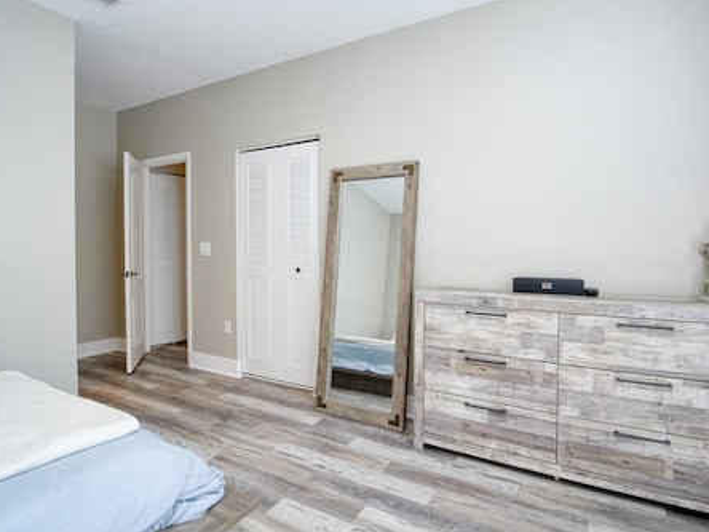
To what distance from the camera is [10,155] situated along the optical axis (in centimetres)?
244

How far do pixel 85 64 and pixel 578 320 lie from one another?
165 inches

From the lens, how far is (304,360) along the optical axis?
346 cm

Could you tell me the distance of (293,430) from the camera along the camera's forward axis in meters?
2.71

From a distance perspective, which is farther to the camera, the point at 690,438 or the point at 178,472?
the point at 690,438

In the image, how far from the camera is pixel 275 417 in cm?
290

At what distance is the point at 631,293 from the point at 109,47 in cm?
400

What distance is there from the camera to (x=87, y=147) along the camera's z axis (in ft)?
14.0

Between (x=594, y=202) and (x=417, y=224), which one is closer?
(x=594, y=202)

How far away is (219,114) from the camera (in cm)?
377

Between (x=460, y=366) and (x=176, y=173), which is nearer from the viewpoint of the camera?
(x=460, y=366)

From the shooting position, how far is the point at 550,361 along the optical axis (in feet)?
7.03

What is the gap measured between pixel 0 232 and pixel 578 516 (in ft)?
11.4

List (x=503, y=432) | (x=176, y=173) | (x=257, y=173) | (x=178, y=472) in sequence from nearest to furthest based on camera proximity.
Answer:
(x=178, y=472), (x=503, y=432), (x=257, y=173), (x=176, y=173)

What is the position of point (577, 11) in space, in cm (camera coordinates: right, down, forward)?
(129, -148, 236)

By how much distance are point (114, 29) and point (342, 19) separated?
1667 millimetres

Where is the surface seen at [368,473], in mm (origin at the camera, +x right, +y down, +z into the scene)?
(65, 1097, 2214)

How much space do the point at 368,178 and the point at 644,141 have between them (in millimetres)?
1664

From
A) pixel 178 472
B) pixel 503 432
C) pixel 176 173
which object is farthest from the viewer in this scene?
pixel 176 173

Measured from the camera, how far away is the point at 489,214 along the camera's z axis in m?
2.64

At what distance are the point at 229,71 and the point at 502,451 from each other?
3.58 meters

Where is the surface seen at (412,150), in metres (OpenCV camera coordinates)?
(0.41, -0.82, 2.88)

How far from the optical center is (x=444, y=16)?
2719 mm
